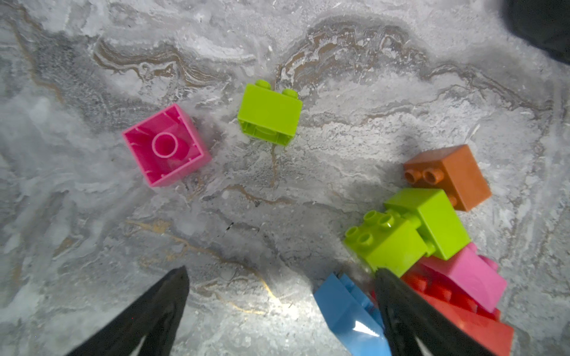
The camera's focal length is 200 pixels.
Up-down offset from the TCP line to the lime brick seen at (270, 110), per the wrist camera? Answer in centimetres.

Looks like 6.6 centimetres up.

Left of the end effector or right of it, where's the orange brick seen at (444, 168)?

Confirmed: right.

Relative to where the hand is now, is the pink brick seen at (165, 144) left or right?

I'd say left.

Work out how far left or right the lime brick seen at (270, 110) is from the claw. Answer in centimetres.

Something like 0.6 centimetres left.

How far past the fingertips, in the pointing direction, is the orange brick seen at (444, 168)? Answer in centimetres.

Estimated 3.9 centimetres.

In the wrist camera, up or down from the end effector centerline, how far is the orange brick seen at (444, 168)? Answer in centimetres.

Estimate: 3.7 centimetres up.

How far forward of the tool tip is the pink brick seen at (165, 144), along the tool axis? Answer in centimetres.

Approx. 4.3 centimetres.

To center the gripper's aim on the pink brick seen at (165, 144), which vertical direction in the camera picture?

In the picture, up.

